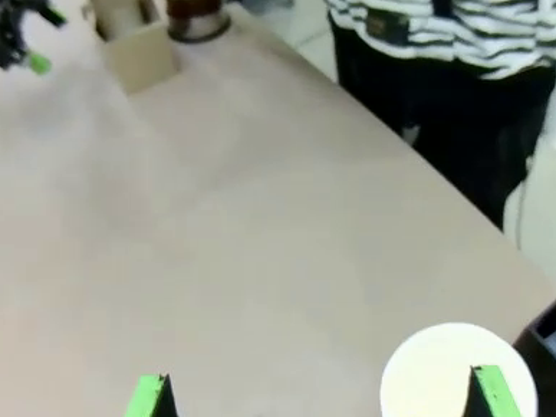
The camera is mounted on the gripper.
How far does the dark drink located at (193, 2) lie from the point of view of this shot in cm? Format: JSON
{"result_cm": 71.3}
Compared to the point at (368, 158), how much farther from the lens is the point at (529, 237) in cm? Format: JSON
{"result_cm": 99.0}
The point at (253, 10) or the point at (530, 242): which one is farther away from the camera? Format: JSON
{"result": "point at (253, 10)"}
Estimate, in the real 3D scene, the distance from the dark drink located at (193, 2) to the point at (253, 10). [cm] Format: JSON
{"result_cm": 185.7}
